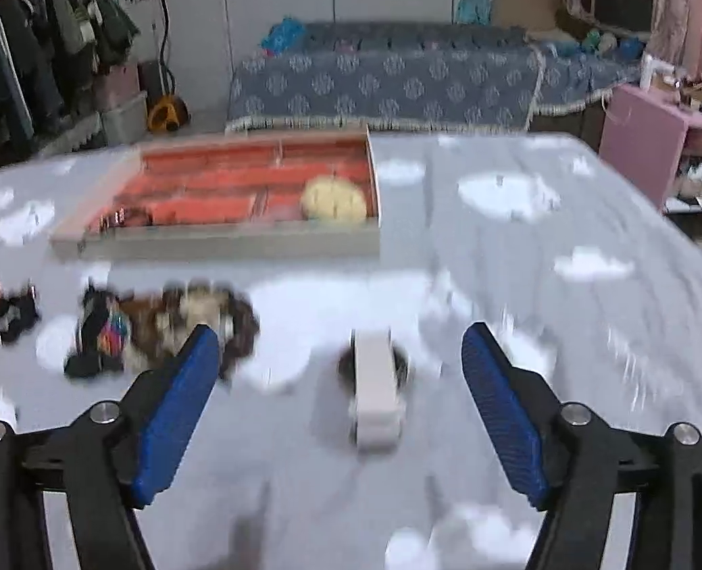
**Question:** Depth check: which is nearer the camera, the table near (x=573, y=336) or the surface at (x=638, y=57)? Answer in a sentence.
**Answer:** The table near (x=573, y=336) is nearer the lens.

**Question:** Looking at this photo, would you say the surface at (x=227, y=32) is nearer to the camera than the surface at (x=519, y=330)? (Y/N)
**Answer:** N

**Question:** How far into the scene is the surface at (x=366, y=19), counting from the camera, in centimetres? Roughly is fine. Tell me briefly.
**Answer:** Depth: 294 cm.

